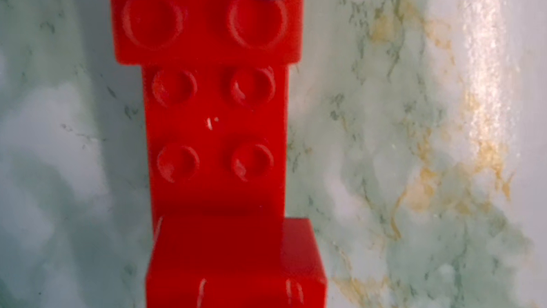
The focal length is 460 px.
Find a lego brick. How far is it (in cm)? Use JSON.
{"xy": [236, 278], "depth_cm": 7.4}
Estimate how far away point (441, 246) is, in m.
0.154
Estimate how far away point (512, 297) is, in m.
0.160
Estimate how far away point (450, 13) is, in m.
0.131
